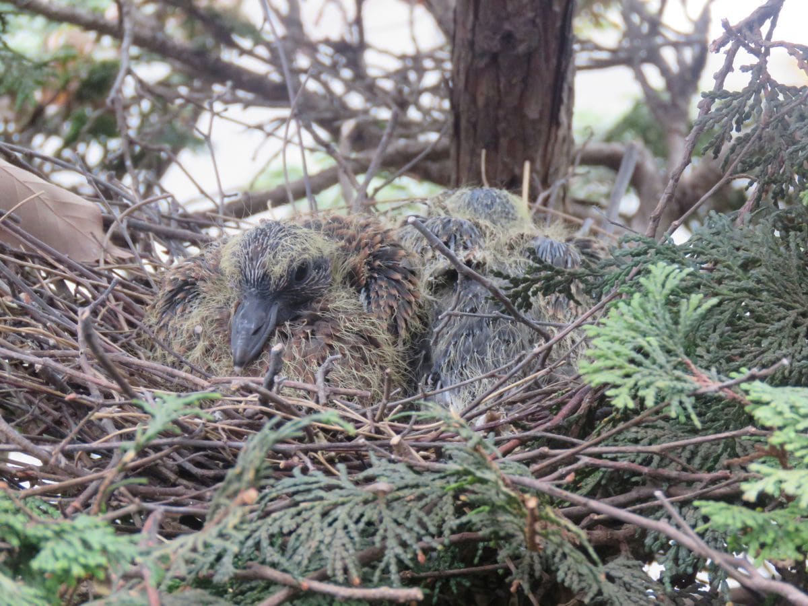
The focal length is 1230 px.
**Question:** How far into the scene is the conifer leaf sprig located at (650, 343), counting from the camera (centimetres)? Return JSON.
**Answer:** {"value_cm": 31.6}

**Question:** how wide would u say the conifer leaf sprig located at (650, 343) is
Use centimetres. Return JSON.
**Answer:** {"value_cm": 3.8}

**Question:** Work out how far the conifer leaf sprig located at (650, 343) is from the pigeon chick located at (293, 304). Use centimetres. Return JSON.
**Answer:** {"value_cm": 15.7}

